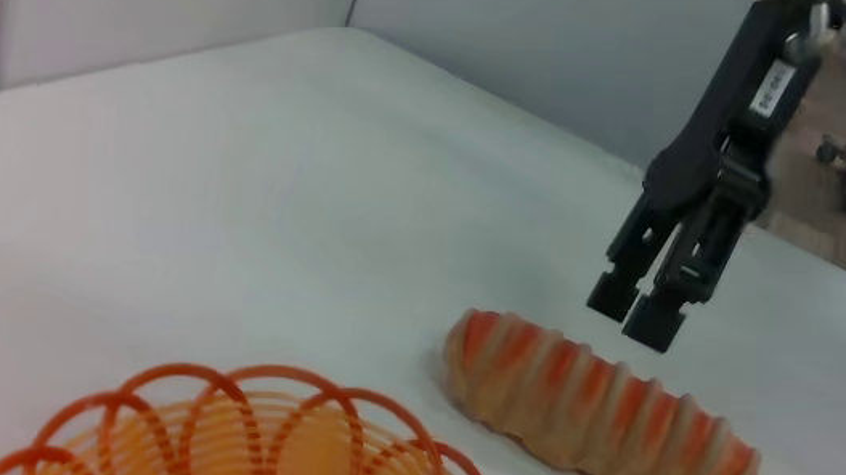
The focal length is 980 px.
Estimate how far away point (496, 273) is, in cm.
52.8
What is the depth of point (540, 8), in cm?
79.8
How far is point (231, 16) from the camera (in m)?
0.657
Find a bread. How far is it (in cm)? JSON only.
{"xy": [535, 385], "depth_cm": 39.3}
